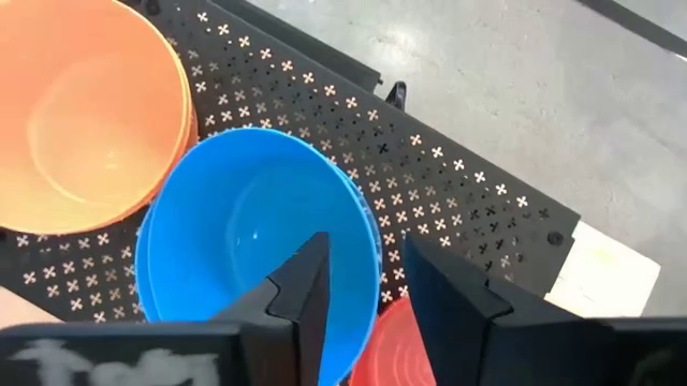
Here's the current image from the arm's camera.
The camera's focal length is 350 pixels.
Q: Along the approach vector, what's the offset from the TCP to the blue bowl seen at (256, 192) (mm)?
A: 82 mm
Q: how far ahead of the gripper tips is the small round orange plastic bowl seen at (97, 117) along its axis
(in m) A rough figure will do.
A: 0.11 m
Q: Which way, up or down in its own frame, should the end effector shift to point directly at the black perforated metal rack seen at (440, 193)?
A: down
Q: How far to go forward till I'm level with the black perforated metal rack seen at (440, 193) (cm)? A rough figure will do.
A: 11 cm
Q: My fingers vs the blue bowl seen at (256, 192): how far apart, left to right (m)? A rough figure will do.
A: 0.06 m to the left
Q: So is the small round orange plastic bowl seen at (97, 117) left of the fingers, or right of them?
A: left
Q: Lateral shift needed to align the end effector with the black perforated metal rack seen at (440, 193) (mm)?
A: 52 mm to the right
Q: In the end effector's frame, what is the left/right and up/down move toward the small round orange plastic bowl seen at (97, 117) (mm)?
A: 155 mm to the left, 26 mm up
